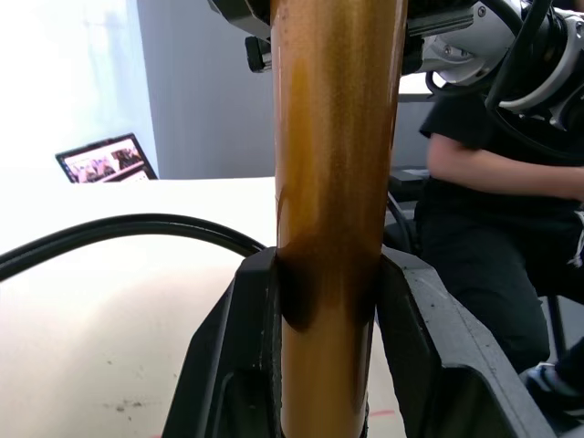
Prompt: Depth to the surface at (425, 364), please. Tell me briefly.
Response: Depth: 61 mm.

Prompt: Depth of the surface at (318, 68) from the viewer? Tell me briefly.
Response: Its depth is about 71 mm.

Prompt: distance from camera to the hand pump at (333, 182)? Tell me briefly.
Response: Close to 75 mm.

